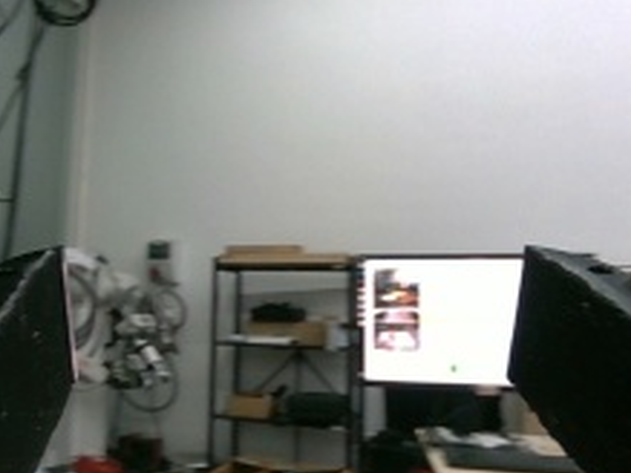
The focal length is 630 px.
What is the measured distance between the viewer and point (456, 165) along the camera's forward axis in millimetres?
3309

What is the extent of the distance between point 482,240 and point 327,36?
142.0cm

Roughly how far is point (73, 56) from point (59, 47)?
0.145 meters

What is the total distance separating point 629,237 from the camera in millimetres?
3073

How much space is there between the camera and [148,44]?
386.6 cm

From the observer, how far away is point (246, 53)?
368.9cm

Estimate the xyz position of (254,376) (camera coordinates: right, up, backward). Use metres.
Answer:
(-0.346, -0.781, -3.471)

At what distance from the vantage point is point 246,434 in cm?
333.8

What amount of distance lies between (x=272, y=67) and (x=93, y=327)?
1.785m

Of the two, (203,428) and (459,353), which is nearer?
(459,353)

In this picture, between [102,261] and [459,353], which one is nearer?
[459,353]

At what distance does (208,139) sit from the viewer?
11.999 ft

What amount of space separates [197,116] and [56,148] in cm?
87.4

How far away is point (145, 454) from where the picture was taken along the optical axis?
3.053 metres

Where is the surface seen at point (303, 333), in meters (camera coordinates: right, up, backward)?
(-0.070, -0.494, -3.218)

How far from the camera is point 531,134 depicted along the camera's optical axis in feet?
10.666

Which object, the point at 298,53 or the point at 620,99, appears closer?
the point at 620,99

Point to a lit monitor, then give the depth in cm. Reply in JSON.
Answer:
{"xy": [439, 321], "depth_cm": 177.3}
